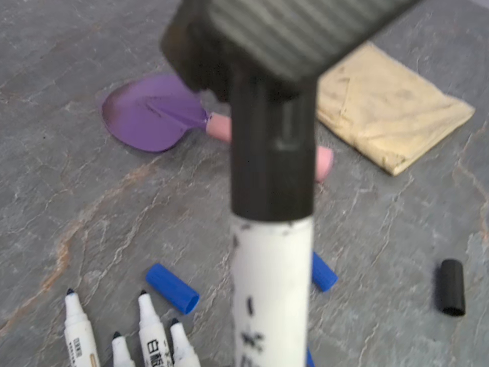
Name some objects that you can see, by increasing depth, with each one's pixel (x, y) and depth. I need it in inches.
- blue marker cap: [179, 294]; 8.1 in
- black marker cap: [450, 298]; 8.5 in
- purple toy shovel: [152, 113]; 10.7 in
- beige folded cloth: [379, 106]; 12.7 in

